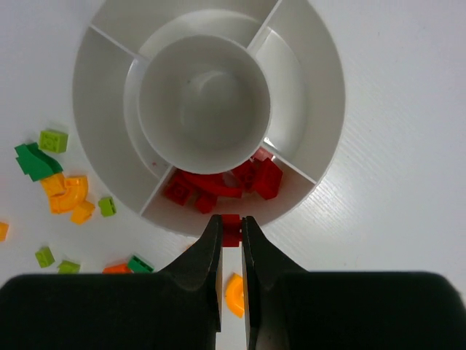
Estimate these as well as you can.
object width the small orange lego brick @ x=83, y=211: 0.015 m.
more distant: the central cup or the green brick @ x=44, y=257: The green brick.
